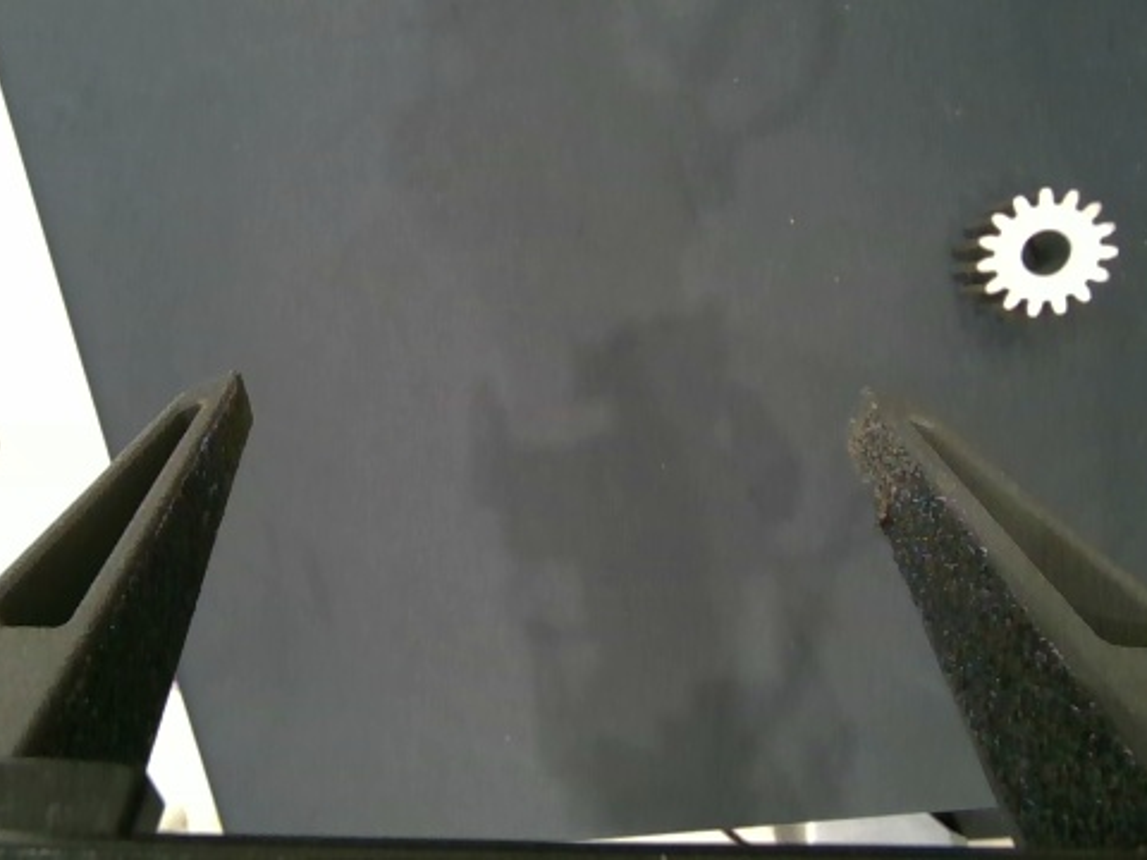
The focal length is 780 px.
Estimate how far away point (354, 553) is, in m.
0.359
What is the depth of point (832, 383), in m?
0.304
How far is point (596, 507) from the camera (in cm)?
33.3
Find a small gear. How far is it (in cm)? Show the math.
Location: (1045, 247)
Edges: (988, 253), (1117, 253)
Size in the image = 1117 − 988 = 129 px
Real size ≈ 4.1 cm
Depth = focal length × real size ÷ size in the image = 780 × 4.1 ÷ 129 = 24.8 cm
